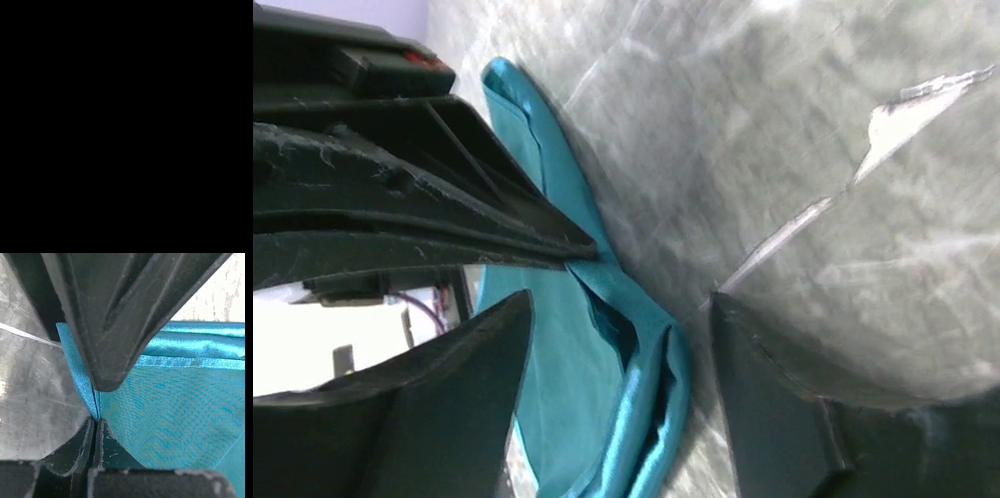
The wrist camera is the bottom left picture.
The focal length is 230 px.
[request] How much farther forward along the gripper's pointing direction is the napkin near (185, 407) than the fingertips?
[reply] approximately 36 millimetres
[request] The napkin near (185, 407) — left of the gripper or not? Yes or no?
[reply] no
